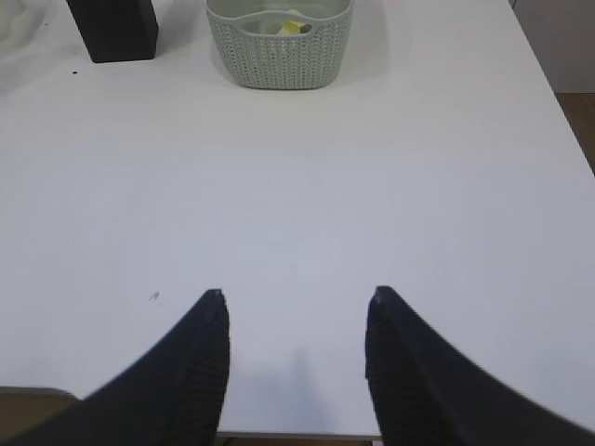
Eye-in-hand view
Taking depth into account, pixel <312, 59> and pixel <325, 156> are 10.7 cm apart.
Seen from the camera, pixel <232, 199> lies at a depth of 42.3 cm.
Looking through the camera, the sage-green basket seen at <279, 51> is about 46.6 cm away.
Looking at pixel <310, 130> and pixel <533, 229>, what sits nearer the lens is pixel <533, 229>.
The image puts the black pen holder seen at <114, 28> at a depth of 52.0 cm.
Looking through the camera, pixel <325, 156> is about 45.4 cm away.
